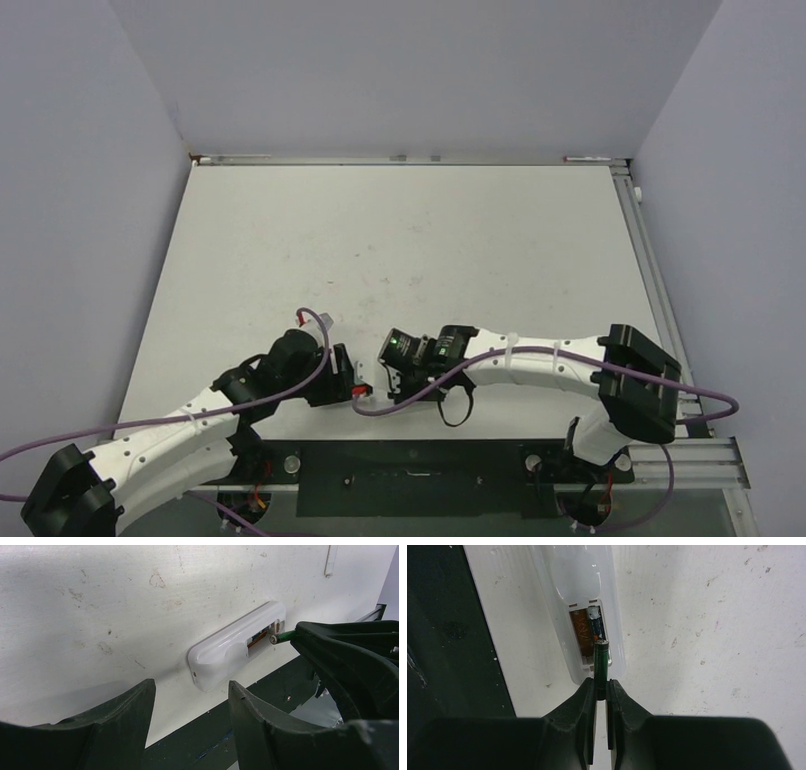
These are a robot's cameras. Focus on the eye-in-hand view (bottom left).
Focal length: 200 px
Question: Can you tell me whether the white remote control near (226, 650) or the dark strip near (295, 683) is closer to the camera?
Answer: The white remote control

Question: Ignore everything else; how wide is the white remote control near (226, 650)? Round it. Write numbers in words.
Answer: Two inches

